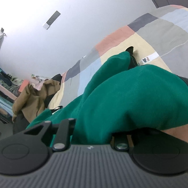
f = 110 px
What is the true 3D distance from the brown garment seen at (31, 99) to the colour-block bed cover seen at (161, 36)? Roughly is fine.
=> approximately 81cm
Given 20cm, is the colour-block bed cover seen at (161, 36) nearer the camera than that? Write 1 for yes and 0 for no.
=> 0
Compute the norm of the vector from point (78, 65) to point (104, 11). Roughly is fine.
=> approximately 108cm
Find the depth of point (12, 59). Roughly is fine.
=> approximately 156cm
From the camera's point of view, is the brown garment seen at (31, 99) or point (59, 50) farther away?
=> point (59, 50)
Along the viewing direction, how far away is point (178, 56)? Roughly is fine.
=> approximately 22cm
